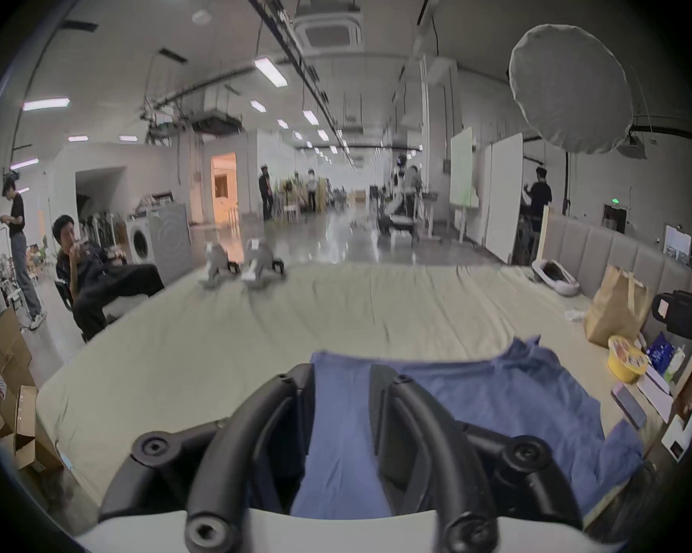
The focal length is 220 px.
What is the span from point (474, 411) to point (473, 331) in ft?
0.918

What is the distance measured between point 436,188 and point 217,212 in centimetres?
680.7

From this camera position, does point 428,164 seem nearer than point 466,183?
No

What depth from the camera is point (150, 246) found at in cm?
164.7

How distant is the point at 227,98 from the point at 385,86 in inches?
195.17

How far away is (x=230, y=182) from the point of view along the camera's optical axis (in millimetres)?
6258

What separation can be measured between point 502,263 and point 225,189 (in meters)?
7.841

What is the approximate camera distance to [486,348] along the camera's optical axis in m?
0.470

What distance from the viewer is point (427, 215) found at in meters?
4.359

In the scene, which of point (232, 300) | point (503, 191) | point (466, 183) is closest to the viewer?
point (232, 300)

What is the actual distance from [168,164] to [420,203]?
752.3 centimetres

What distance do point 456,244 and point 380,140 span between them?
194.79 inches

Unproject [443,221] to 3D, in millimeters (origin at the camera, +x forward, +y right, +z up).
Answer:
(5033, 2443, 1367)

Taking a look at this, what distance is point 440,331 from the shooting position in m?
0.551

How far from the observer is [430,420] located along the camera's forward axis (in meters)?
0.061

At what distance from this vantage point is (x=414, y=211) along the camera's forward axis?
4101 millimetres

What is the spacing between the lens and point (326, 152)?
6650 mm

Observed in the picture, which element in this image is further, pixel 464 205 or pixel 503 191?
pixel 464 205

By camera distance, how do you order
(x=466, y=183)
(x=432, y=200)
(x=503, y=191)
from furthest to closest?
1. (x=432, y=200)
2. (x=466, y=183)
3. (x=503, y=191)

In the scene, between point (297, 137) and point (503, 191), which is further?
point (297, 137)

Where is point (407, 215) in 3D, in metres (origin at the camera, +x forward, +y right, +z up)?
(4.256, 1.262, 1.238)

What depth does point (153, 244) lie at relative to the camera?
1654 mm

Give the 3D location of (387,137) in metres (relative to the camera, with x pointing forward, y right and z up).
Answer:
(6.299, 1.404, 4.610)
